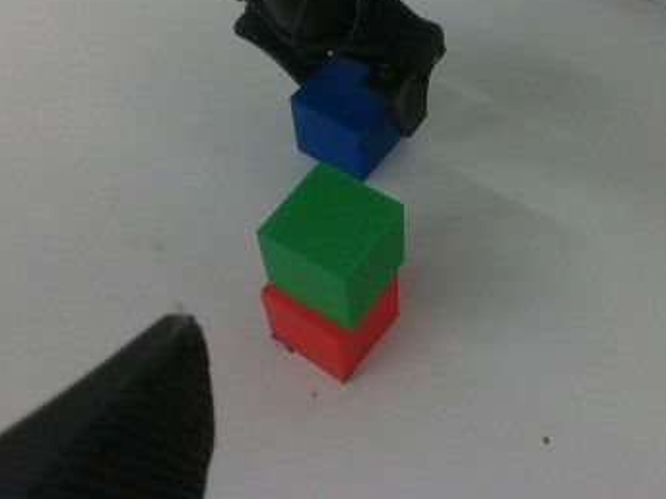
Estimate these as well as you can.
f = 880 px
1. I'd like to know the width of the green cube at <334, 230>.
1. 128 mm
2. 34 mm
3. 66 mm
3
